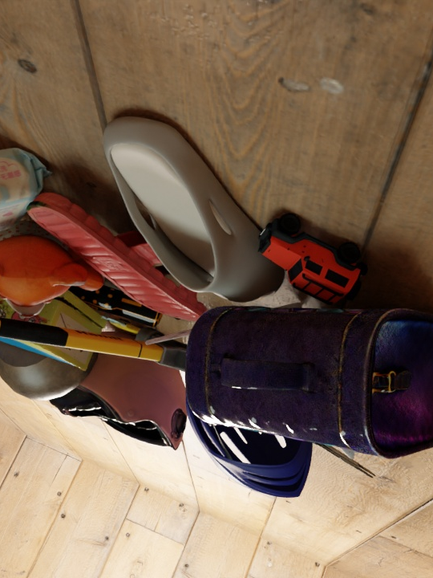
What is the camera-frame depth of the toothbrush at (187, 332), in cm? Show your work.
Opposite edges: (145, 343), (305, 304)
Actual span across the line of sight: about 18.5 cm
Span in the image = sqrt((305 - 145)^2 + (343 - 304)^2) = 165 px
Focal length: about 740 px
Distance = focal length * actual span / span in the image = 740 * 18.5 / 165 = 83.0 cm
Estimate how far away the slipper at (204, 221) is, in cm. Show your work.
Opposite edges: (110, 122), (253, 300)
Actual span across the line of sight: about 21.5 cm
Span in the image = sqrt((253 - 110)^2 + (300 - 122)^2) = 228 px
Distance = focal length * actual span / span in the image = 740 * 21.5 / 228 = 69.8 cm
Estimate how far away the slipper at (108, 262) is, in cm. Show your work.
Opposite edges: (42, 192), (197, 318)
Actual span across the line of sight: about 21.6 cm
Span in the image = sqrt((197 - 42)^2 + (318 - 192)^2) = 200 px
Distance = focal length * actual span / span in the image = 740 * 21.6 / 200 = 79.9 cm
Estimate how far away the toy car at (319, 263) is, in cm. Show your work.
Opposite edges: (260, 235), (360, 285)
Actual span across the line of sight: about 10.2 cm
Span in the image = sqrt((360 - 260)^2 + (285 - 235)^2) = 112 px
Distance = focal length * actual span / span in the image = 740 * 10.2 / 112 = 67.4 cm
